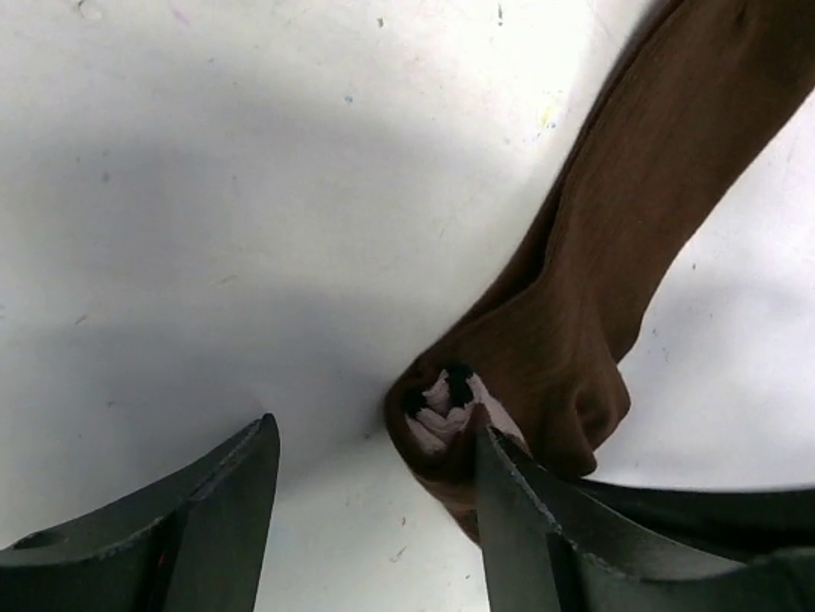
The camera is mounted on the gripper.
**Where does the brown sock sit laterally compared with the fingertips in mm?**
Right 111 millimetres

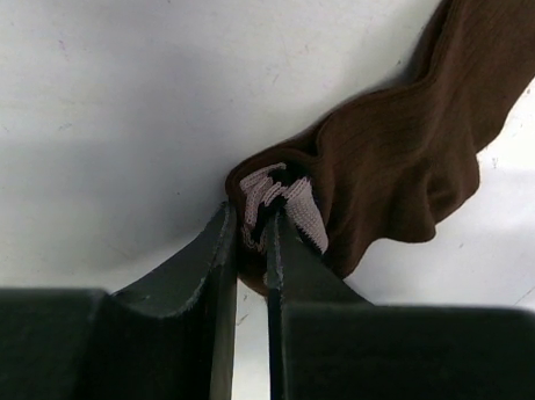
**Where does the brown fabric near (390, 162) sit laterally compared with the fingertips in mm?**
Right 50 millimetres

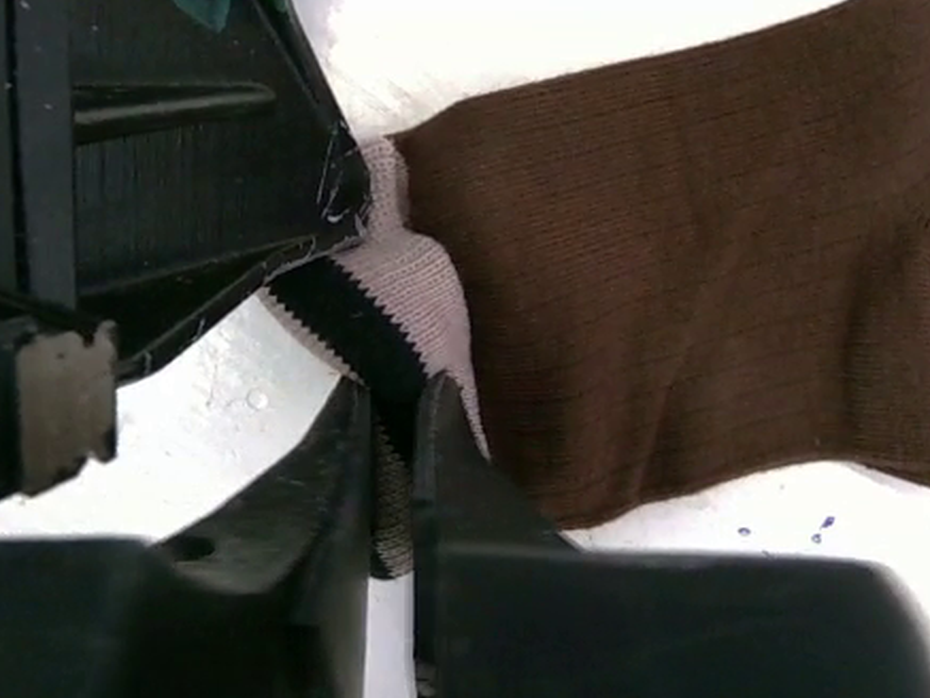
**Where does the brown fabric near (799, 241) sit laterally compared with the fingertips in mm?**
Right 73 millimetres

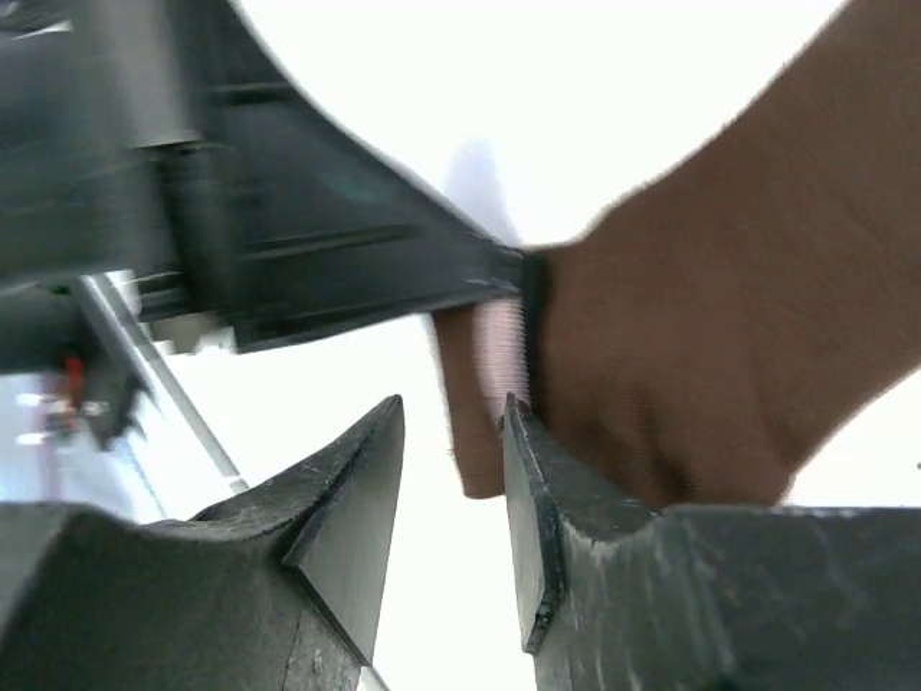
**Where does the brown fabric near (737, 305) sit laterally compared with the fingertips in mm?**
Right 76 millimetres

